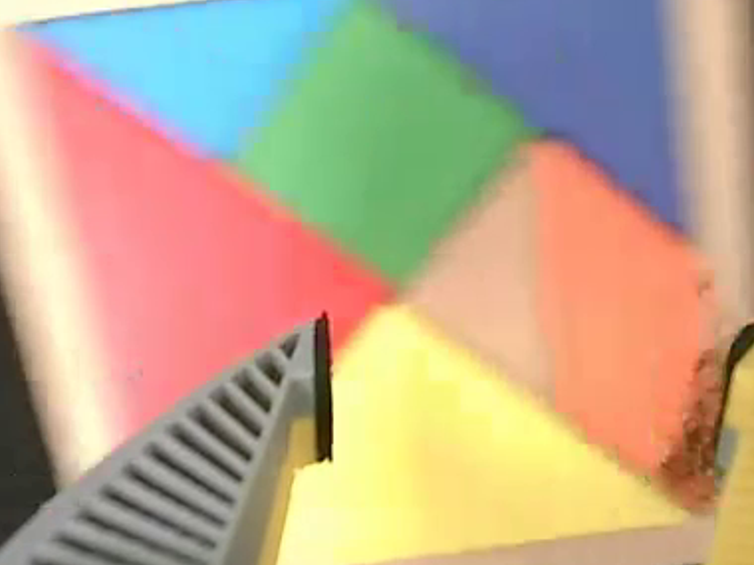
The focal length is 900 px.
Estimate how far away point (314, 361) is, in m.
0.119
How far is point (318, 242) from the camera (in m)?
0.151
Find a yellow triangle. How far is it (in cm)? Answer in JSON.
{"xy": [451, 460], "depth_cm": 16.4}
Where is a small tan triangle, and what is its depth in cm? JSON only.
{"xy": [473, 286], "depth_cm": 15.6}
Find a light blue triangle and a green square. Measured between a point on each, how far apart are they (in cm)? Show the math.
Light blue triangle: pixel (201, 68), depth ≈ 14.3 cm
Green square: pixel (385, 137), depth ≈ 14.8 cm
Gap across the image ≈ 3.1 cm
Depth gap = 14.8 - 14.3 = 0.5 cm
Total distance = sqrt(gap across the image^2 + depth gap^2) = sqrt(3.1^2 + 0.5^2) = 3.1 cm
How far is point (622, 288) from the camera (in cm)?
15.7
